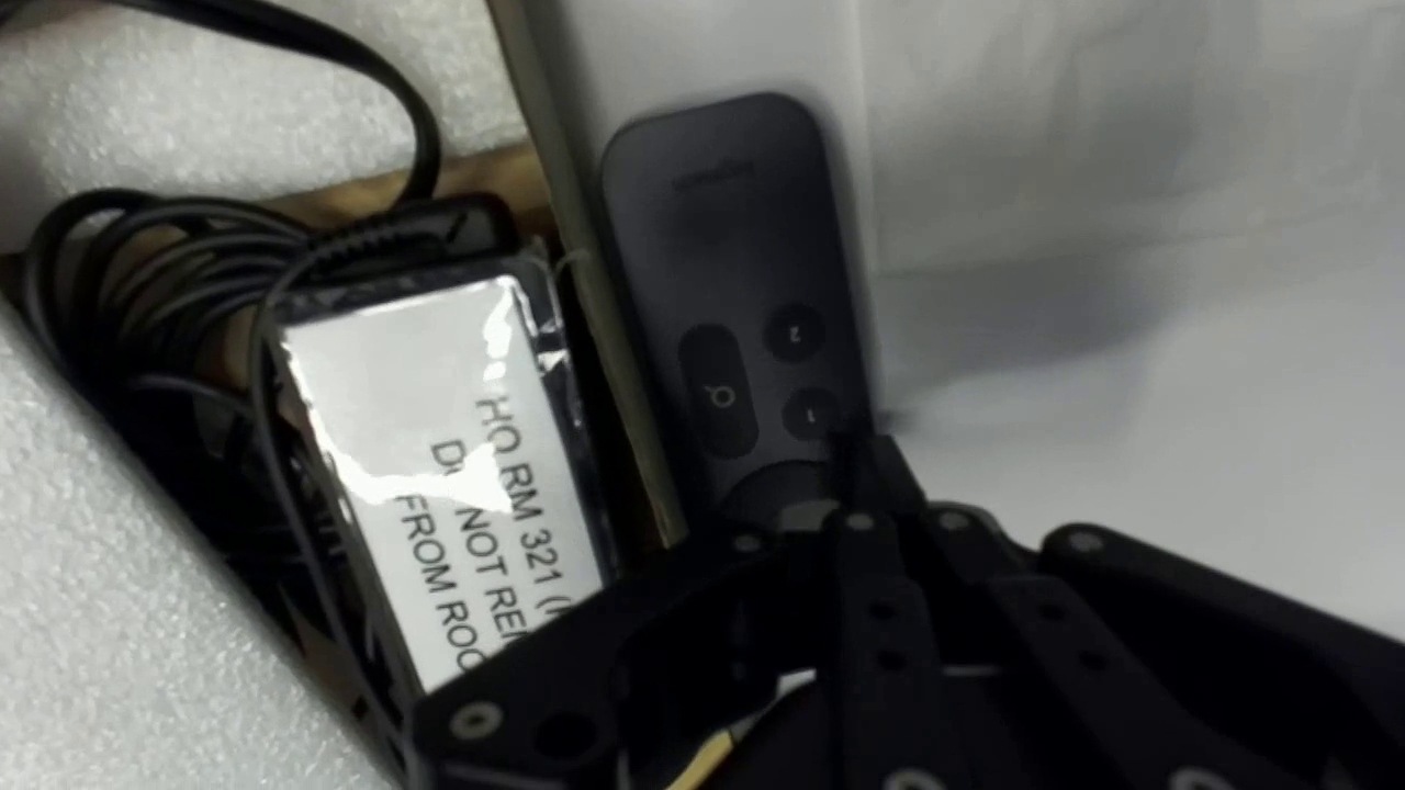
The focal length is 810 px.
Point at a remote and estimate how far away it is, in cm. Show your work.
Location: (729, 270)
Edges: (699, 107), (776, 516)
Span in the image = sqrt((776 - 699)^2 + (516 - 107)^2) = 416 px
Real span: about 9.2 cm
Depth = focal length * real span / span in the image = 810 * 9.2 / 416 = 17.9 cm
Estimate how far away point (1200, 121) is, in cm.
16.2
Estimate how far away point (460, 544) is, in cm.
13.9
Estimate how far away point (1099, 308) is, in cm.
17.8
